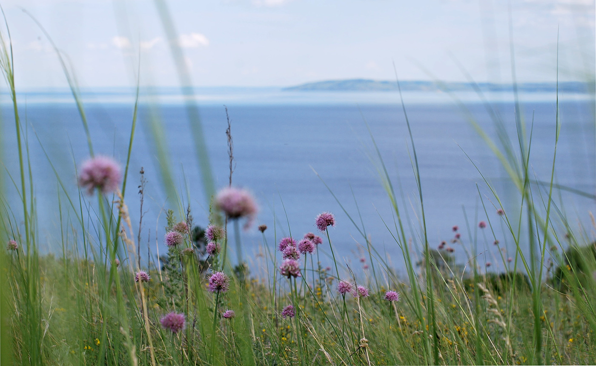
camera depth of the clump of flowers seen at <100, 175>:
41.3 centimeters
the point at <55, 110> → the clump of flowers seen at <100, 175> length:
14.2 centimeters
camera depth of the point at <59, 158>:
50.1 centimeters
